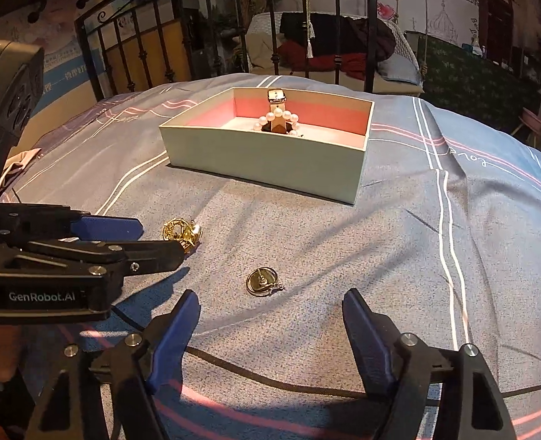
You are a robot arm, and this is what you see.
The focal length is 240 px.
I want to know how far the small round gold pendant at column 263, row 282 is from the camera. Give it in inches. 5.2
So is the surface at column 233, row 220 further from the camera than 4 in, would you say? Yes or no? Yes.
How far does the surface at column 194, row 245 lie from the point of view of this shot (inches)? 6.1
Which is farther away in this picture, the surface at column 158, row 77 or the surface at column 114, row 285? surface at column 158, row 77
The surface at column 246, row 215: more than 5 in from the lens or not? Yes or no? Yes.
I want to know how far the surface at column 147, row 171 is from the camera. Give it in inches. 9.2
